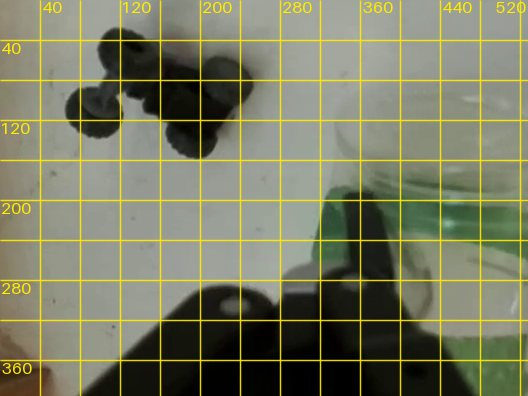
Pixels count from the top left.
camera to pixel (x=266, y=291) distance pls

23.7 cm

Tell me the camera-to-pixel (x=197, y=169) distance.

21.6 cm

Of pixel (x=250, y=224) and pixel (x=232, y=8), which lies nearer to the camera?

Pixel (x=232, y=8)

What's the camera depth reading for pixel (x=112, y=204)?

22.8 cm

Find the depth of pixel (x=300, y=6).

18.3 cm

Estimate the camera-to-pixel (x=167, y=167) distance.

21.7 cm

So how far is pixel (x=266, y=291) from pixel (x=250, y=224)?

2.5 cm

